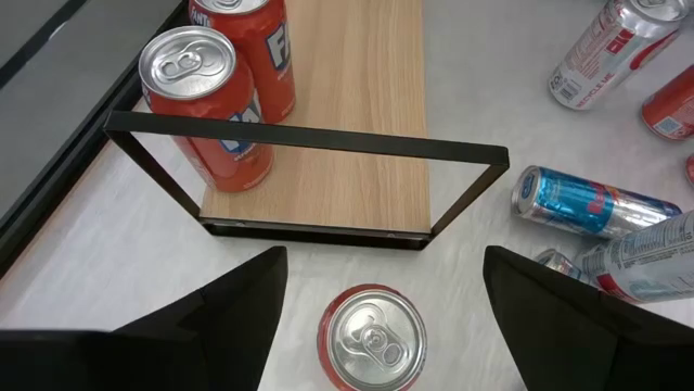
The approach-axis offset between the TCP and the blue can at (583, 206) is 19.8 centimetres.
Getting the fingertips onto the red can at (249, 21) requires moving 7.3 centimetres left, 8.6 centimetres up and 14.7 centimetres forward.
With the gripper as reference, the blue can at (583, 206) sits to the right.
